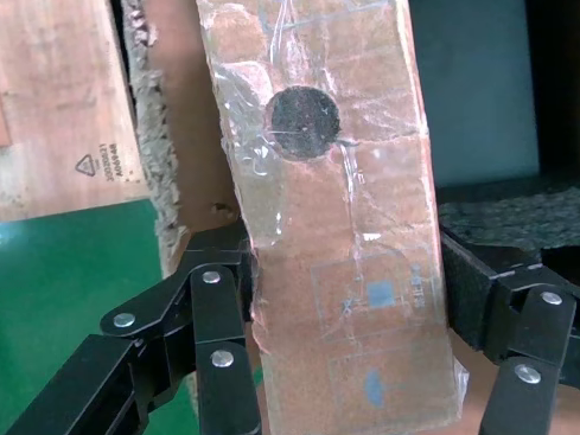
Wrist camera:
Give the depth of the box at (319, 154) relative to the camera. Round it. 14 centimetres
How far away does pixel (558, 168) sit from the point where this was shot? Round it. 43 centimetres
